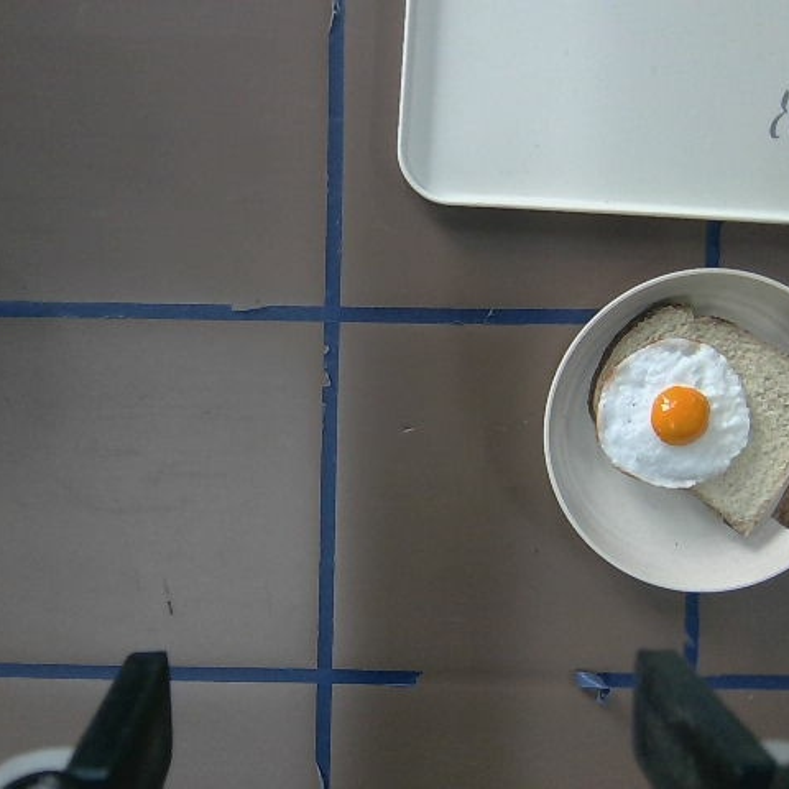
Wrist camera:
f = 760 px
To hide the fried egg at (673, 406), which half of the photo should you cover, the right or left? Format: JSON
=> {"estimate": "right"}
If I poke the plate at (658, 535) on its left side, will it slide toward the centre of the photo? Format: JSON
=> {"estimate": "no"}
